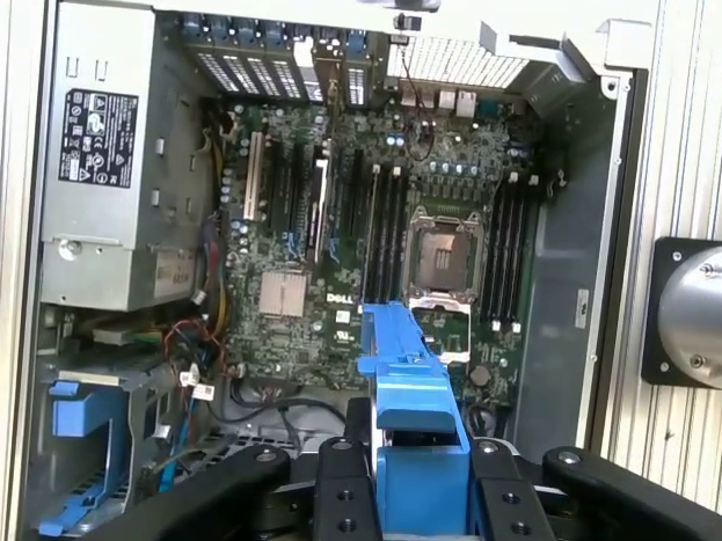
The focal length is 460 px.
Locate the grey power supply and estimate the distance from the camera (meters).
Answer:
(103, 166), 0.322 meters

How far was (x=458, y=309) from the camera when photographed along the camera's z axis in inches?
18.41

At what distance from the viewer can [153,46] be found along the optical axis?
31.9cm

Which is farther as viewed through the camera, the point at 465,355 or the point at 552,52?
the point at 465,355

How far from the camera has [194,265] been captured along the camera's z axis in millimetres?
442

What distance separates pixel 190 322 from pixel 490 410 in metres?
0.320

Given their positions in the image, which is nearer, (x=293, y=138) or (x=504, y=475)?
(x=504, y=475)

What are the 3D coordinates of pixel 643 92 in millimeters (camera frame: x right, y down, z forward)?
(199, -125, 320)

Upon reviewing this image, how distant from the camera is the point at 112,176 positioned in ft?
1.057

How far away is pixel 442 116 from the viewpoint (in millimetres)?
459

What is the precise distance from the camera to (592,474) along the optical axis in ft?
0.338

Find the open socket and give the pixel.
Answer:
(443, 253)

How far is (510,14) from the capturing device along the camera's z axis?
48.1cm

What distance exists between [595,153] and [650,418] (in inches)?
12.98

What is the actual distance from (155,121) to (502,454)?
32.9 centimetres

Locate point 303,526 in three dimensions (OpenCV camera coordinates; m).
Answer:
(-0.014, 0.060, 0.107)

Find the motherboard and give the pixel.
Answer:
(376, 224)

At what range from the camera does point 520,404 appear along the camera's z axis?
46.7cm

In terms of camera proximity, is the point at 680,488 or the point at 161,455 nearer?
the point at 161,455

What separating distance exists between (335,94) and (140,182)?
187 millimetres
